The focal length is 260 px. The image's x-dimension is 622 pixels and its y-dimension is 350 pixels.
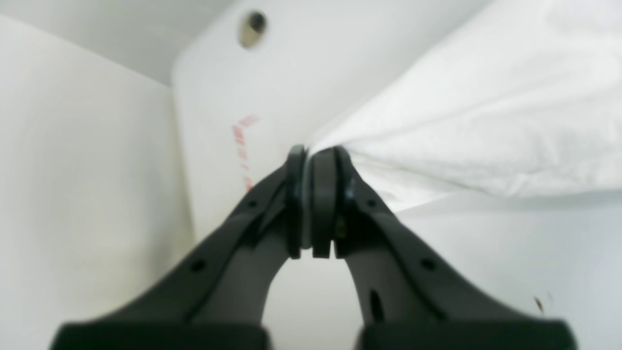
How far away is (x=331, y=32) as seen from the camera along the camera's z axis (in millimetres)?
375

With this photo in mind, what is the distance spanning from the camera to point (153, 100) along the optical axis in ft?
2.165

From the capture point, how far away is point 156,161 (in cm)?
62.5

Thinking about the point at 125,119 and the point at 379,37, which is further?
the point at 125,119

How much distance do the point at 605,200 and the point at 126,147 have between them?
2.492 ft

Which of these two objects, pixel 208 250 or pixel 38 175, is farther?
pixel 38 175

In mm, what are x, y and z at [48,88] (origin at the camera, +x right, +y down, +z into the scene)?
(-517, -173, 500)

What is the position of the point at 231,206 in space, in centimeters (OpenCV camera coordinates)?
(-13.8, 4.7, 42.9)

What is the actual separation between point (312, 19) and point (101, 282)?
59.6 centimetres

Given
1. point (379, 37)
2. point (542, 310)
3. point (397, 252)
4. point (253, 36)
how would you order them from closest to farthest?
point (397, 252)
point (542, 310)
point (379, 37)
point (253, 36)

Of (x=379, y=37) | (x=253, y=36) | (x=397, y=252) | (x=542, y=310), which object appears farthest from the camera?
(x=253, y=36)

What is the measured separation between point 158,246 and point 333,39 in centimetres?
54.9

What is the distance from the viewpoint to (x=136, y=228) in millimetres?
557

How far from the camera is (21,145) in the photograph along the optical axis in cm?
44.7

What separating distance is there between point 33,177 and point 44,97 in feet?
0.524

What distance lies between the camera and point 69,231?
0.470m

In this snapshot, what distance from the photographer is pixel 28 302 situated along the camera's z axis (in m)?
0.406

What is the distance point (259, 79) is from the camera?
1.451ft

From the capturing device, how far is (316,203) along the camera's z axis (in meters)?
0.092

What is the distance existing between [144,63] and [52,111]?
217 millimetres

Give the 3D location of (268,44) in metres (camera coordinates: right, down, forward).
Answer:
(-0.080, -0.224, 0.443)

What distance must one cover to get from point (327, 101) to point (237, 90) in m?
0.196

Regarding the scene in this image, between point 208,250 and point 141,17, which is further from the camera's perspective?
point 141,17
